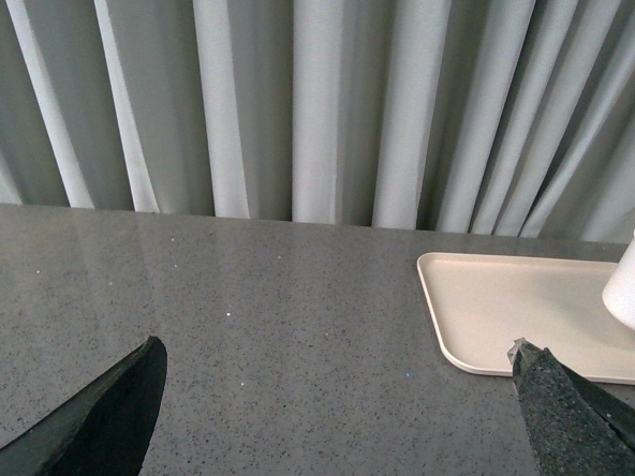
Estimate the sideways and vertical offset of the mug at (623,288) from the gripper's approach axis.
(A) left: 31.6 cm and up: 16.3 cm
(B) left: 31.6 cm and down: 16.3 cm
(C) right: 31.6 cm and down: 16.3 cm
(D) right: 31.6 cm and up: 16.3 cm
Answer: C
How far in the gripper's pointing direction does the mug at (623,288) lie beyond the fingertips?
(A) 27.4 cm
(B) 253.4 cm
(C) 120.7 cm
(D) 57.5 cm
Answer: A
